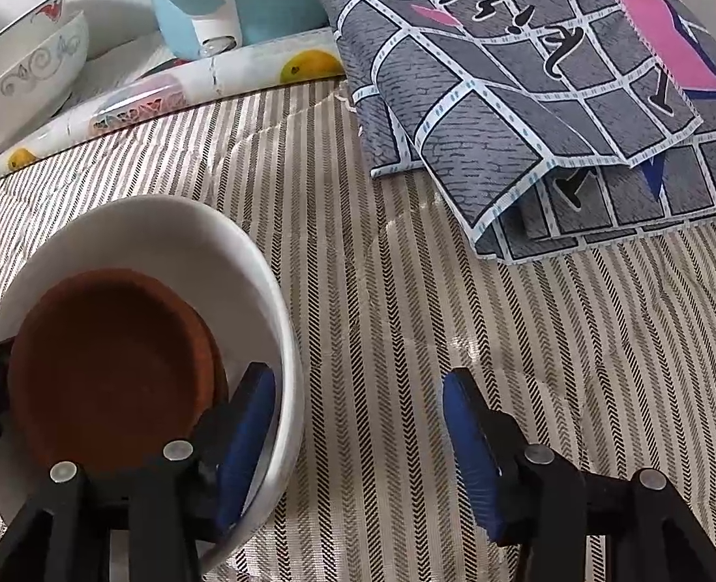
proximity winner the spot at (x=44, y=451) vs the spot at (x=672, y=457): The spot at (x=44, y=451).
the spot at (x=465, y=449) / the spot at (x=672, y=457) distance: 106 millimeters.
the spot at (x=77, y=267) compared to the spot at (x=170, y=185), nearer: The spot at (x=77, y=267).
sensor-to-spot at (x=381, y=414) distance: 138 millimeters.
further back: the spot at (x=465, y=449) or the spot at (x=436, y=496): The spot at (x=436, y=496).
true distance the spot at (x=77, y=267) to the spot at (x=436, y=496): 150 millimeters.
